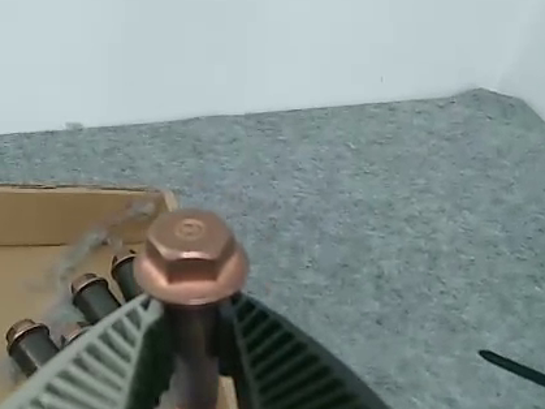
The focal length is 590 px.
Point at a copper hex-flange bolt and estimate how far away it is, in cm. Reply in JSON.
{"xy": [190, 262], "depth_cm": 10.9}
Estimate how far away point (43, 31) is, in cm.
39.1
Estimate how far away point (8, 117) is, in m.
0.421
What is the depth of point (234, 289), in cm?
11.4
